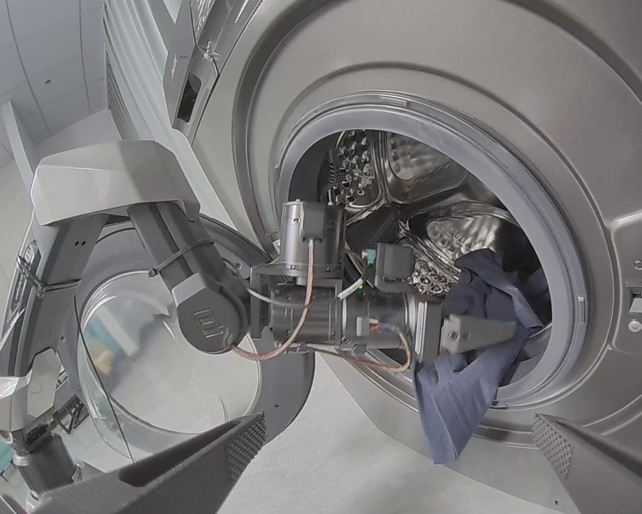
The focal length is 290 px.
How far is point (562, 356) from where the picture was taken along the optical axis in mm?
145

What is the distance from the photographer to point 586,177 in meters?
0.096

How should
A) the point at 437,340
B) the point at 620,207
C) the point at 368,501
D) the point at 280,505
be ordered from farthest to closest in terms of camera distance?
the point at 280,505 > the point at 368,501 > the point at 437,340 > the point at 620,207

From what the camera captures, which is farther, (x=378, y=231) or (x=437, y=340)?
(x=378, y=231)

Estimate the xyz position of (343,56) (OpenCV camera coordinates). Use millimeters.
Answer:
(8, -128, 165)

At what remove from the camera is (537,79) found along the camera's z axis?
91mm

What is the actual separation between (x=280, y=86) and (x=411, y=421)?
49.0 cm

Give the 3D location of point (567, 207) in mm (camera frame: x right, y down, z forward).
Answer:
(121, -27, 110)

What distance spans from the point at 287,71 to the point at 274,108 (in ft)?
0.143

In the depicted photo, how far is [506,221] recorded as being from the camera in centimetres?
41.8

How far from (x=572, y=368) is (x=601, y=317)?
54mm

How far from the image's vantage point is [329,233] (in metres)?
0.233

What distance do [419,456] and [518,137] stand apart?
644 millimetres

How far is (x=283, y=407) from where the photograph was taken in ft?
1.483

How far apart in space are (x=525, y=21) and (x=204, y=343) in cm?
28.5

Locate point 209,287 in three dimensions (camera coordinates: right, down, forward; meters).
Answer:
(-0.087, 0.023, 0.224)

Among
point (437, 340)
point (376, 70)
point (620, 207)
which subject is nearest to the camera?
point (620, 207)

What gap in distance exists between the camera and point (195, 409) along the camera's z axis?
45.0 cm

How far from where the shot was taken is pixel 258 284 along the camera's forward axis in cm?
24.0

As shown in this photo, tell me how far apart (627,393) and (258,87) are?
1.270ft

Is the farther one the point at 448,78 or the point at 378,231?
the point at 378,231

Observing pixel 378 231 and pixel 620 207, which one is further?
pixel 378 231

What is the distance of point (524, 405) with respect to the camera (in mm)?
204
